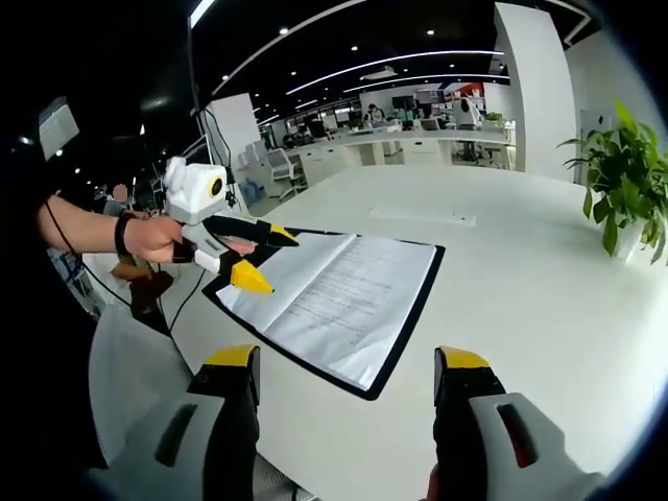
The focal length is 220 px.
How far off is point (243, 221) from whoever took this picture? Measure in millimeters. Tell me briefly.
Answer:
278 millimetres or so.
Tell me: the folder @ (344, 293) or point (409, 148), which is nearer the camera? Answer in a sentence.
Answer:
It's the folder @ (344, 293).
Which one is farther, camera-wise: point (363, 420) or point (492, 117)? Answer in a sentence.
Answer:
It's point (492, 117).
